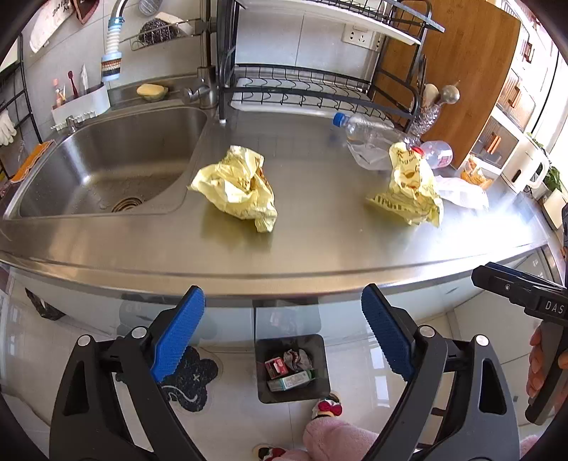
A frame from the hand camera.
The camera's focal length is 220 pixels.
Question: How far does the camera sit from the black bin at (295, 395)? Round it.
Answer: It's roughly 18 inches from the lens.

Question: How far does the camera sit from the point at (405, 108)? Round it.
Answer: It's roughly 15 inches from the lens.

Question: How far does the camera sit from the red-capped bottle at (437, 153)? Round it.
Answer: It's roughly 14 inches from the lens.

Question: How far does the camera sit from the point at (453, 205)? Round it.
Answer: It's roughly 13 inches from the lens.

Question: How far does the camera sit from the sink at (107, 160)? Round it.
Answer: It's roughly 20 inches from the lens.

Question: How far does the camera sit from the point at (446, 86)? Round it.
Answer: It's roughly 12 inches from the lens.

